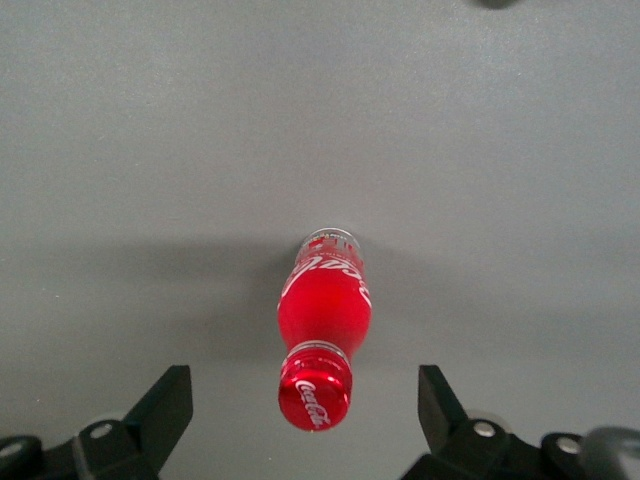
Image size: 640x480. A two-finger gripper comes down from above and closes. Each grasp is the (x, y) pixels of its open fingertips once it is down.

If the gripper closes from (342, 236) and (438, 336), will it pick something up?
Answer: No

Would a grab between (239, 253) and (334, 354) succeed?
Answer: No

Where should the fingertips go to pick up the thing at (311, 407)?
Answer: [[259, 333], [379, 341]]

